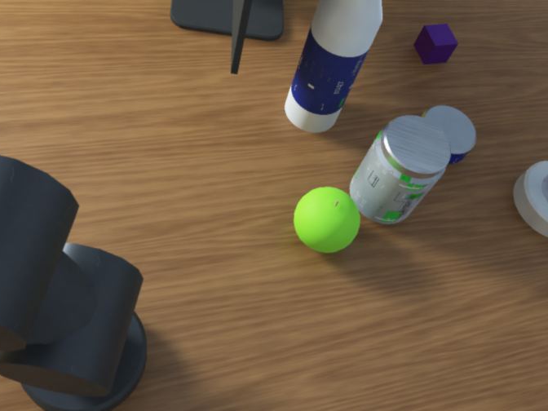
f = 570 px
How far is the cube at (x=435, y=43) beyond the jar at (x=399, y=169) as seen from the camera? 22.6 cm.
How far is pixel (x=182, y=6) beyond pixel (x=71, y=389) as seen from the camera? 36.6 cm.
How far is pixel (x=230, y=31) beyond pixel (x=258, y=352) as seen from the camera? 21.2 cm.
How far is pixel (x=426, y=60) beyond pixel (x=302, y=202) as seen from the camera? 22.2 cm.
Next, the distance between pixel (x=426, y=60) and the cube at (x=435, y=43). 3.4 cm.
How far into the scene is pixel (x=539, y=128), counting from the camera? 88.0 cm.
